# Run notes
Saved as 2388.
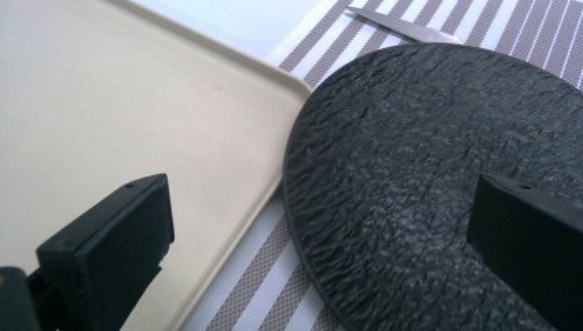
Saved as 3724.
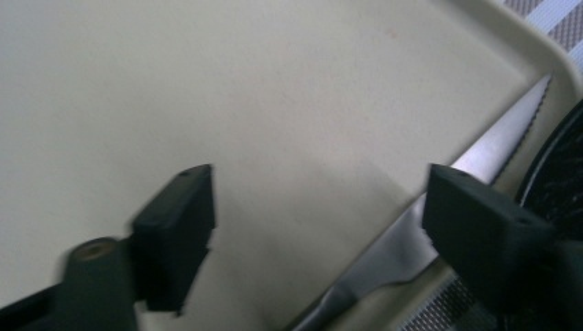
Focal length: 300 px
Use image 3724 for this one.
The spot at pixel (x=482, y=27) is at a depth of 125 mm.
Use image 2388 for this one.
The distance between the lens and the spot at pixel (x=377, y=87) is 200 mm.
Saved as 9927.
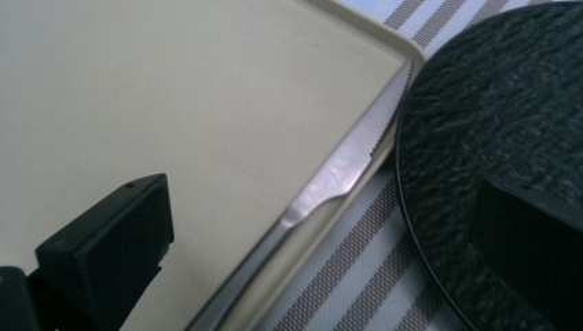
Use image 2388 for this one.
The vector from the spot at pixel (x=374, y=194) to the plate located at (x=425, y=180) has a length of 34 mm.
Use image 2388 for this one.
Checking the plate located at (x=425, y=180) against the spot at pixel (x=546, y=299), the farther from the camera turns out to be the plate located at (x=425, y=180).
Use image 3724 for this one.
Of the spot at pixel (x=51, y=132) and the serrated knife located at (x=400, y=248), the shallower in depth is the serrated knife located at (x=400, y=248).
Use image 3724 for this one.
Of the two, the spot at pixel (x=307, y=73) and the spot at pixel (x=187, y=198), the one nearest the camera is the spot at pixel (x=187, y=198).
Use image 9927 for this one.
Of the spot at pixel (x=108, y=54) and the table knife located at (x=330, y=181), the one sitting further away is the spot at pixel (x=108, y=54).
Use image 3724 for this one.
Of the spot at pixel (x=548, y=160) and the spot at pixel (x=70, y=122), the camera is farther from the spot at pixel (x=70, y=122).
